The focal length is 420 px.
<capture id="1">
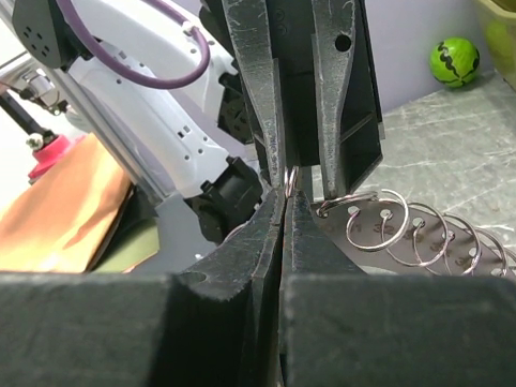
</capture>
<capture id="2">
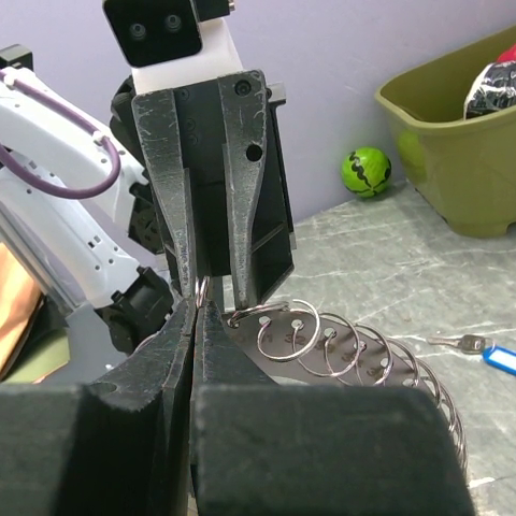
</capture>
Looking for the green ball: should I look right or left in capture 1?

right

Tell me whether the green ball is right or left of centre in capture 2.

right

